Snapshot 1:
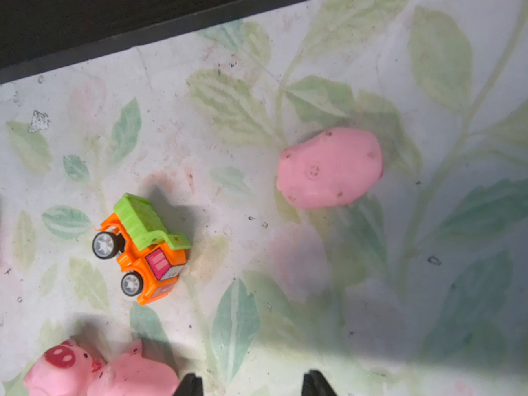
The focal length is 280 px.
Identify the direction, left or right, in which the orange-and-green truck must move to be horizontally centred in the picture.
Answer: right
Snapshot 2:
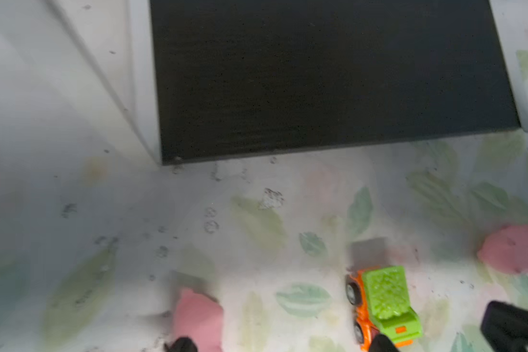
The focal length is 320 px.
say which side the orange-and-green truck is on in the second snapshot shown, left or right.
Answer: right
